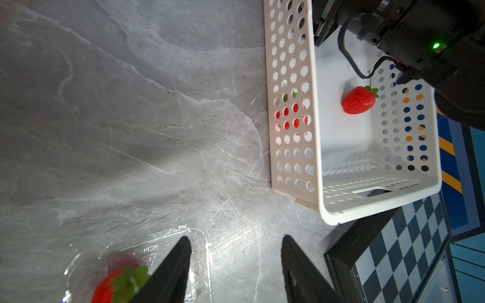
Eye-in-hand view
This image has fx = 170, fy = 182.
Do I correct left or right to get aligned with the white perforated basket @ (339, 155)? Tell me briefly.
Answer: Right, that's it.
how far do I still have to push forward to be even with the white perforated basket
Tell me briefly.
Answer: The white perforated basket is 0.182 metres ahead.
